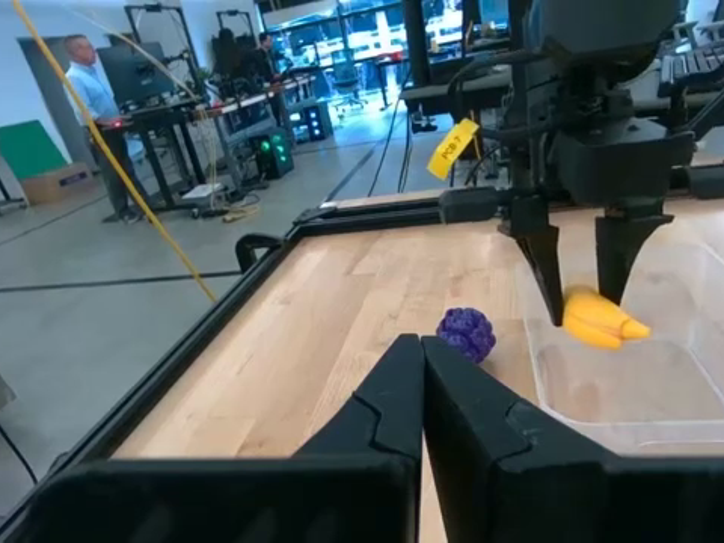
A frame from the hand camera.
Operator: Hooking the yellow banana and towing it rightward across the picture would take it which way, away from the centre or toward the centre?
a) away from the centre
b) toward the centre
Robot: a) away from the centre
Operator: Nudging the yellow banana sideways with fingers on its right side in the camera's view: toward the gripper or away from the gripper?
a) away from the gripper
b) toward the gripper
Robot: b) toward the gripper
